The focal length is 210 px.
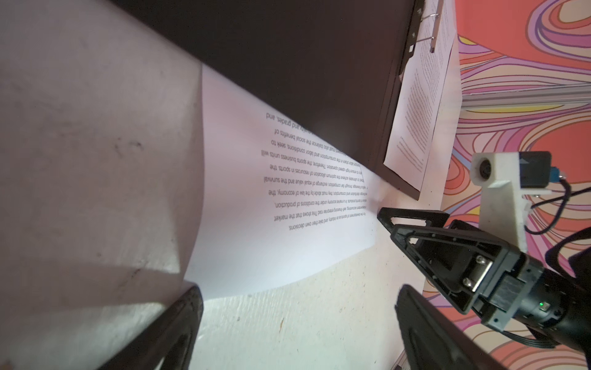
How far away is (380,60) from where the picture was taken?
0.191 meters

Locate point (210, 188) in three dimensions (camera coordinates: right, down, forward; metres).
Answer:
(-0.039, 0.003, 0.094)

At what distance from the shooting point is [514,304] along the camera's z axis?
0.540 ft

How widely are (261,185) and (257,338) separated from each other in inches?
3.65

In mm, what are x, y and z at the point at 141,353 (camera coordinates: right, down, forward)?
(-46, 47, 61)

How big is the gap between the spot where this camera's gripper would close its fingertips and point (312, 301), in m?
0.090

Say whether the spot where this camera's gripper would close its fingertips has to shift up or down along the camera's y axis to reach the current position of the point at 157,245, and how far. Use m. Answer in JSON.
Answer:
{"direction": "up", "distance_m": 0.027}

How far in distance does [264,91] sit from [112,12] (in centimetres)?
5.7

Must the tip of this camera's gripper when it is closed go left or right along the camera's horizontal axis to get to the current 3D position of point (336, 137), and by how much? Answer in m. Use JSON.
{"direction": "right", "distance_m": 0.031}

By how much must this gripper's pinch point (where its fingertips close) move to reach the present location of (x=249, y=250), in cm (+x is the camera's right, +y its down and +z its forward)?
(-2.6, -1.5, 2.1)

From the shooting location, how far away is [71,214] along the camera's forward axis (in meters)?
0.063

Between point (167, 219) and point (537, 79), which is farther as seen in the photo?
point (537, 79)

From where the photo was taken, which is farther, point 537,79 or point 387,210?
point 537,79

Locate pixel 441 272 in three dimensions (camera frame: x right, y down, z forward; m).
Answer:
(0.128, 0.075, 0.184)

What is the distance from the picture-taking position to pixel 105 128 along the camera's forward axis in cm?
6.5

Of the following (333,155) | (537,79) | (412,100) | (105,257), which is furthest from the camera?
(537,79)

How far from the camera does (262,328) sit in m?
0.133

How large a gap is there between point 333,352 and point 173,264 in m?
0.209

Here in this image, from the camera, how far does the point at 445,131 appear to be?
1.693 ft

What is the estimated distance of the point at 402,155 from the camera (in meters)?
0.284

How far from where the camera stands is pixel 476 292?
0.168 metres

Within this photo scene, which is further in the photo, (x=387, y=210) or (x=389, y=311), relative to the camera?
(x=389, y=311)

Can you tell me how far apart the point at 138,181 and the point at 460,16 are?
2.143ft

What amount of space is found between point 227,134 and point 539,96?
2.954ft

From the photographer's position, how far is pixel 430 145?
1.318 ft

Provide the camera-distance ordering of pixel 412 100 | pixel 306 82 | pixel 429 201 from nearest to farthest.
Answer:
1. pixel 306 82
2. pixel 412 100
3. pixel 429 201

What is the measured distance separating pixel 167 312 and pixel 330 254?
132 millimetres
